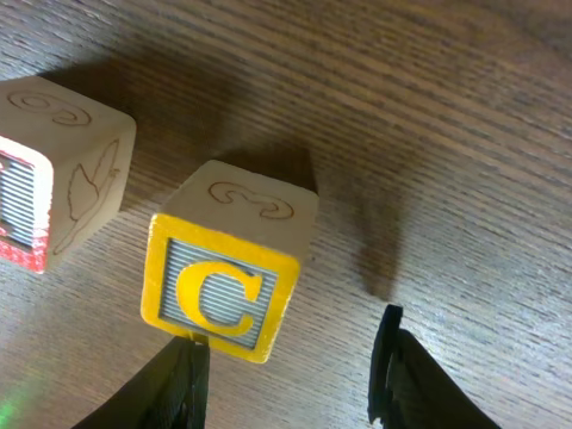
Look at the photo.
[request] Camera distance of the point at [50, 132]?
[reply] 2.9in
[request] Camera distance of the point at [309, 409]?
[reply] 5.3in
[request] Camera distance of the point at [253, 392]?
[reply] 5.3in
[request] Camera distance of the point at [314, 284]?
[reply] 4.3in
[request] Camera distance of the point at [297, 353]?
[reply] 4.8in
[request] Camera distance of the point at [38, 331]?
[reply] 5.6in
